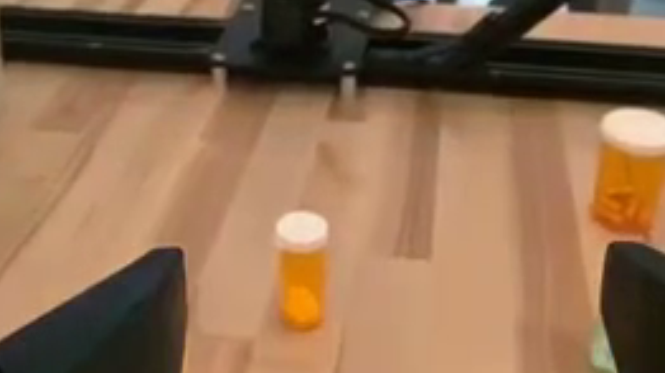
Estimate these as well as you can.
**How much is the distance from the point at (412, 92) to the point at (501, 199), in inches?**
They're about 6.2 inches apart.

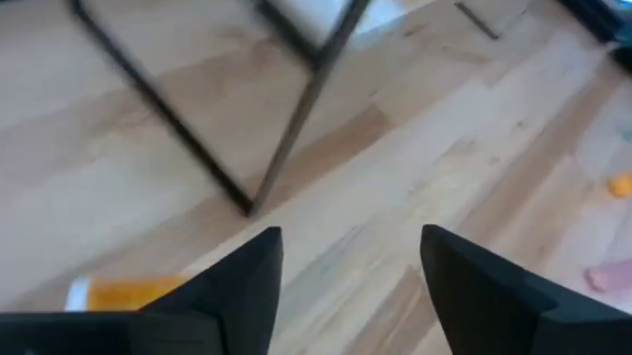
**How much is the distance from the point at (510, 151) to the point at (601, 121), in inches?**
They're about 7.7 inches apart.

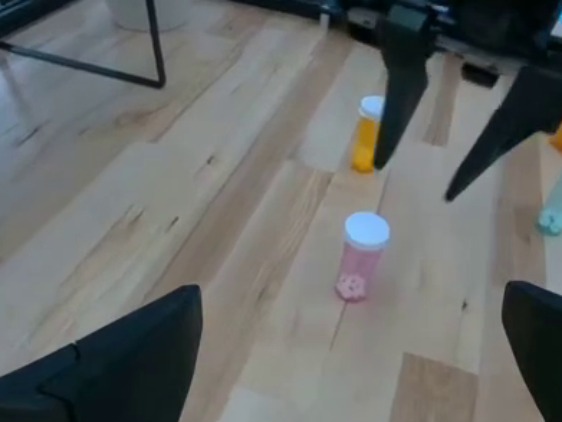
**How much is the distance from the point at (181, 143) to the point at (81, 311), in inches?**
They're about 7.0 inches apart.

